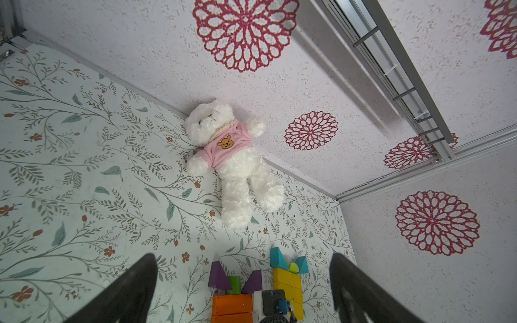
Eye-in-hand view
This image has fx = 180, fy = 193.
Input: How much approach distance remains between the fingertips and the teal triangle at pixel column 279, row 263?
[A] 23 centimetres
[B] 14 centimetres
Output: [A] 23 centimetres
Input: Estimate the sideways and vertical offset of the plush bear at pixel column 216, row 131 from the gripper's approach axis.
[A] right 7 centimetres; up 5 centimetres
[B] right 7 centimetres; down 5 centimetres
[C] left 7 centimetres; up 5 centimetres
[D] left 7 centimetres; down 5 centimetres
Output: [D] left 7 centimetres; down 5 centimetres
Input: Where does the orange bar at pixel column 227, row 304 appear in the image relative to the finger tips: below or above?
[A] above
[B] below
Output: [B] below
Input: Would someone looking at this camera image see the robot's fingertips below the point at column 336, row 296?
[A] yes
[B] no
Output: [B] no
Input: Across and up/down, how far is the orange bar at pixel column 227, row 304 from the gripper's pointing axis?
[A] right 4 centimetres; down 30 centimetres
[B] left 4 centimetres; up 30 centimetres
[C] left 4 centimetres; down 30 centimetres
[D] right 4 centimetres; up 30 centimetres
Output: [C] left 4 centimetres; down 30 centimetres
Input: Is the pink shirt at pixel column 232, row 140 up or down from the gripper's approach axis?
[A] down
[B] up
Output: [A] down
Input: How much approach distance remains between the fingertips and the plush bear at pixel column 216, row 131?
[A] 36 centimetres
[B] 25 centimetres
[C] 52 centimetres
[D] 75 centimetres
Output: [A] 36 centimetres
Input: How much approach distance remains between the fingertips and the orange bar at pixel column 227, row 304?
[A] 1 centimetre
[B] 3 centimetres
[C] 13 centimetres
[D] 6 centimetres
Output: [C] 13 centimetres
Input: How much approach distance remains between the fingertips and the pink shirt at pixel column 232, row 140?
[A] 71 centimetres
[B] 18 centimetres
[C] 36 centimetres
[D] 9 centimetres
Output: [C] 36 centimetres
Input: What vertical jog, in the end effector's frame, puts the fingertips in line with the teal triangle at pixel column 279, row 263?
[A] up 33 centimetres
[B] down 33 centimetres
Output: [B] down 33 centimetres
